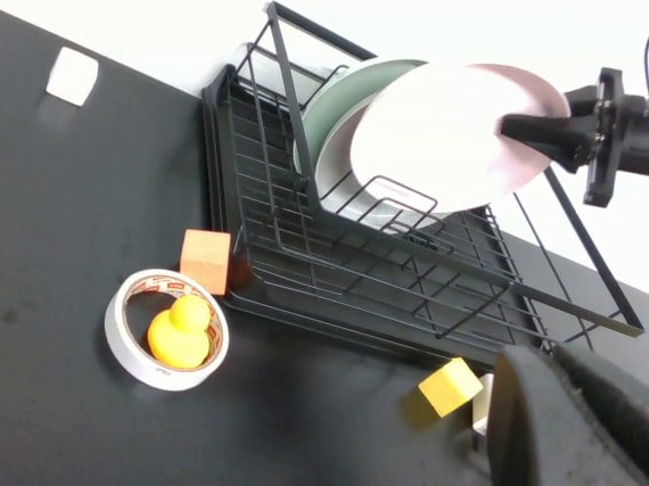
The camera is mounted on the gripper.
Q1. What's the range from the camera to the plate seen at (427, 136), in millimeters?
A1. 650

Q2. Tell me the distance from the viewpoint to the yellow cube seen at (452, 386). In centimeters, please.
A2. 64.1

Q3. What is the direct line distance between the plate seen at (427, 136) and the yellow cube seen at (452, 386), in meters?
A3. 0.235

